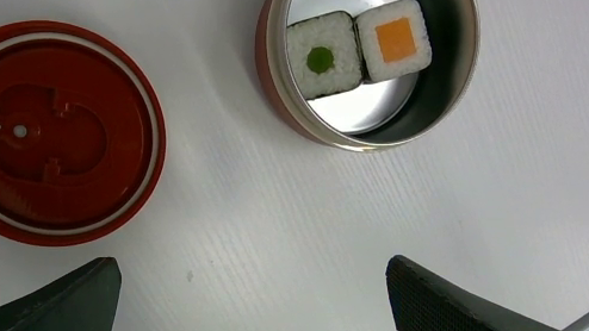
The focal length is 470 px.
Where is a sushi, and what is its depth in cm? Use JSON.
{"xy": [323, 47], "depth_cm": 24.5}
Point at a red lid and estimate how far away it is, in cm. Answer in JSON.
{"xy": [47, 127], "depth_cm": 25.1}
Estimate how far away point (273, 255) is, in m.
0.30
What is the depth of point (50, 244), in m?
0.26
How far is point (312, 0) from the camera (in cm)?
27.0
